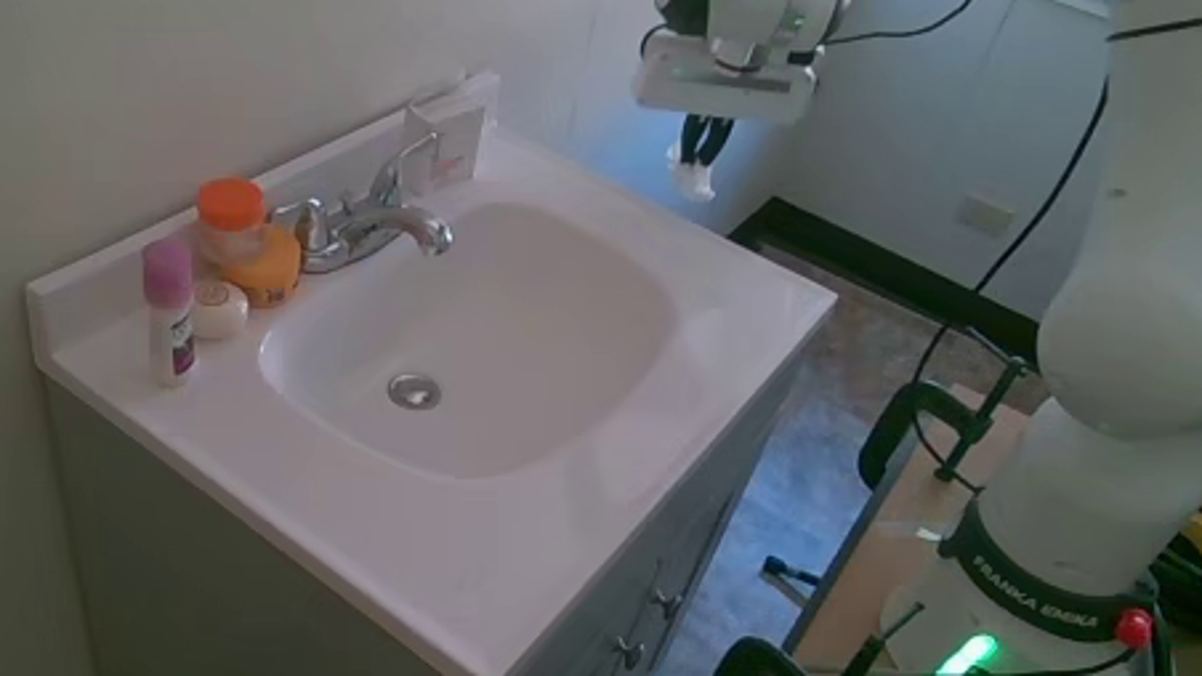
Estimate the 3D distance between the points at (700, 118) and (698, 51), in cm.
8.6
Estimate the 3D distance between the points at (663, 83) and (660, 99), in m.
0.02
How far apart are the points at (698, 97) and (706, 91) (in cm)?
1.0
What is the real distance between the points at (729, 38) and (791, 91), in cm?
19.9
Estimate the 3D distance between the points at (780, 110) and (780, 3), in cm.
22.7
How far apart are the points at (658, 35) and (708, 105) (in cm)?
10.1
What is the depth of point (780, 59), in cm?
110.8
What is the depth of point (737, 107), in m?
1.17
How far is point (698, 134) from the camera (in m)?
1.20
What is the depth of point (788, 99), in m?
1.16
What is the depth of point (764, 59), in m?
1.10
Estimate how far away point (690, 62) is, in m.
1.12
